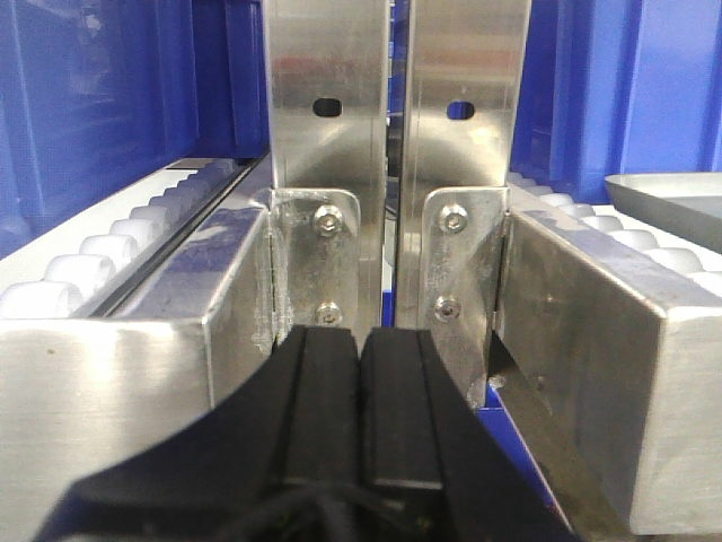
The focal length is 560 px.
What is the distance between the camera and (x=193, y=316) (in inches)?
3.93

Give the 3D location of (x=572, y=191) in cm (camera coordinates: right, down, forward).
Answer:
(16.9, -4.1, 42.3)

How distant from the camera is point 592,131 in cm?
39.8

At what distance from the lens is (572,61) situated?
40.3 centimetres

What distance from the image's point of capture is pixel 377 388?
8.3 centimetres

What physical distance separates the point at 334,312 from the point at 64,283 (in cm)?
12.2

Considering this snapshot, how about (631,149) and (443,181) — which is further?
(631,149)

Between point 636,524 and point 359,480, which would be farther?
point 636,524

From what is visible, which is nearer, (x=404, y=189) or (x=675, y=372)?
(x=675, y=372)

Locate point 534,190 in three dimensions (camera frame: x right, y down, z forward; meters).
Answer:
(0.157, -0.047, 0.472)

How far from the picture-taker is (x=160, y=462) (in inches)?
2.40

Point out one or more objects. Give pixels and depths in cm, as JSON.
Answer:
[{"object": "grey tray", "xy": [671, 197], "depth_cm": 39.0}]

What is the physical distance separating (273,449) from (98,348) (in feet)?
0.173

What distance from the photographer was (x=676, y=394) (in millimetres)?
139

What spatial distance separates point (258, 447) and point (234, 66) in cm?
56.3

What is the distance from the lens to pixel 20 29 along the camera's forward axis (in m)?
0.247

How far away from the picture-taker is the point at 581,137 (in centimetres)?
40.2

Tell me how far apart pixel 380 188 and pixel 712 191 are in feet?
0.967
